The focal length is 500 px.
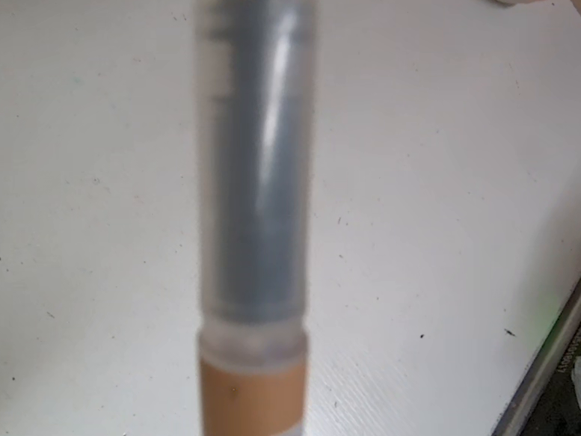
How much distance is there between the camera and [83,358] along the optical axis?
0.690 feet

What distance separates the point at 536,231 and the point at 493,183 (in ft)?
0.16

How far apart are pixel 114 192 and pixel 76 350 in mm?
74

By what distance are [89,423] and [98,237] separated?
3.16 inches

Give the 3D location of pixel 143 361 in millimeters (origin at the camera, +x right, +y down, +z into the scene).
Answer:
(-69, 63, 222)

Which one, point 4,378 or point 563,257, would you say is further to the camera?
point 563,257

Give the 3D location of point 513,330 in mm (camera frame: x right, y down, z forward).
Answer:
(148, 73, 341)

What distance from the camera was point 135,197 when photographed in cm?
24.6

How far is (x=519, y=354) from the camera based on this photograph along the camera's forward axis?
33.7 cm

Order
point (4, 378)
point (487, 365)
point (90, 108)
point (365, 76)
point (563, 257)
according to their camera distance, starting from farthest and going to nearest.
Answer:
1. point (563, 257)
2. point (365, 76)
3. point (487, 365)
4. point (90, 108)
5. point (4, 378)

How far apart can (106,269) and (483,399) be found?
23.9 cm

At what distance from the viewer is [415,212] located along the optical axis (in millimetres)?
332

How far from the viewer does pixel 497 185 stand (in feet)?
1.23

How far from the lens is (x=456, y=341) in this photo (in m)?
0.32

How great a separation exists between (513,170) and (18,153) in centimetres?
32.8

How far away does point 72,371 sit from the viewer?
0.21m

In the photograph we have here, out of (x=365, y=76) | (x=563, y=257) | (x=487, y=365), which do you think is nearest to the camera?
(x=487, y=365)

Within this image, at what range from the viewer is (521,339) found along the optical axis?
1.122 ft

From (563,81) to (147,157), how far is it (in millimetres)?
361

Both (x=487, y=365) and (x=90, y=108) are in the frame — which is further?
(x=487, y=365)

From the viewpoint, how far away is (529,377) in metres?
0.34

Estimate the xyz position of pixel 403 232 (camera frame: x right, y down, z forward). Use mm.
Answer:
(69, 11, 321)
